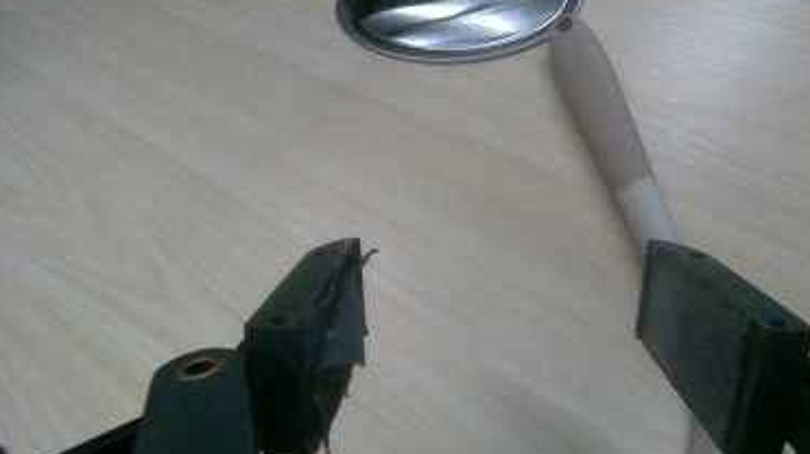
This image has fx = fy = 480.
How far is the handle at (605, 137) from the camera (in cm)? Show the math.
Actual size ≈ 2.2 cm
Endpoints: (588, 146), (633, 124)
Size in the image = √((633 − 588)² + (146 − 124)²) = 50 px
Depth = focal length × actual size ÷ size in the image = 480 × 2.2 ÷ 50 = 21.1 cm
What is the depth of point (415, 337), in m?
0.159
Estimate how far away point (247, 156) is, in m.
0.219
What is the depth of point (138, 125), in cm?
23.9
